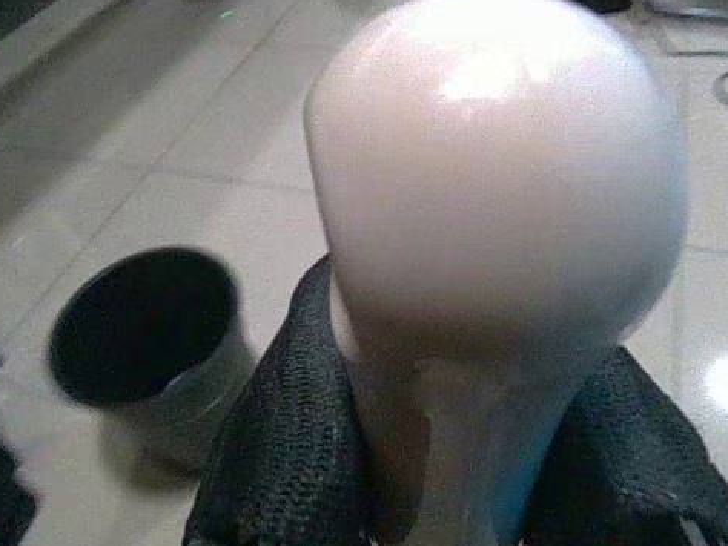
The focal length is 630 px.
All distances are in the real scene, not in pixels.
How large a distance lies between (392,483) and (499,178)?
33 mm

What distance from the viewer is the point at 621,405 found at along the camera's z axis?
0.216 feet

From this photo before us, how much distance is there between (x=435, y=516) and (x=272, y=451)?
0.019m

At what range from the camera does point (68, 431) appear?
0.957 meters

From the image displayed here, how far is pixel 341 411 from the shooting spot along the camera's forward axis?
6.4 centimetres

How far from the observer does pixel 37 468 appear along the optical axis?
928 mm

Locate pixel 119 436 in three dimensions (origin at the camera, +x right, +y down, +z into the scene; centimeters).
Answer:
(-35.8, 23.9, 93.9)

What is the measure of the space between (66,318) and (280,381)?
2.638 ft

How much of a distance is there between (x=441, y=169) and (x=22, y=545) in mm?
1005

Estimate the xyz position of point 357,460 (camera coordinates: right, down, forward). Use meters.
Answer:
(-0.001, 0.018, 0.063)

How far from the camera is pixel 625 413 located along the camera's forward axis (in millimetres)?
66

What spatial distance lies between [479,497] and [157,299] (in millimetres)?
861

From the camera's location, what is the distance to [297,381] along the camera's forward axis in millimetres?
66

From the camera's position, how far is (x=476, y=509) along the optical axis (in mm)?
65

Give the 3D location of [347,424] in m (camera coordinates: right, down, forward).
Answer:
(-0.002, 0.015, 0.064)

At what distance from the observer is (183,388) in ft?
2.328

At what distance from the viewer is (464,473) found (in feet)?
0.197
